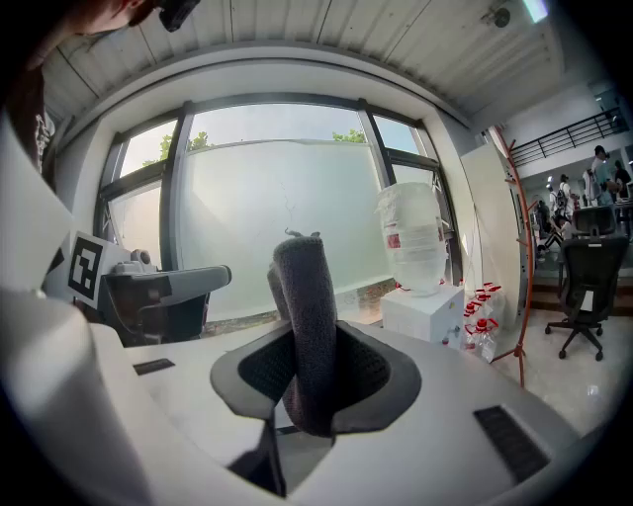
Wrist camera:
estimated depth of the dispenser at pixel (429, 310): 44.4 centimetres.
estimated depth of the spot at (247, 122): 99.5 centimetres.
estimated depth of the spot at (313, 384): 7.9 centimetres.
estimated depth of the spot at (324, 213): 109.0 centimetres.
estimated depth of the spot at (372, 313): 122.2 centimetres.
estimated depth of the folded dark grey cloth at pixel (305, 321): 8.3 centimetres.
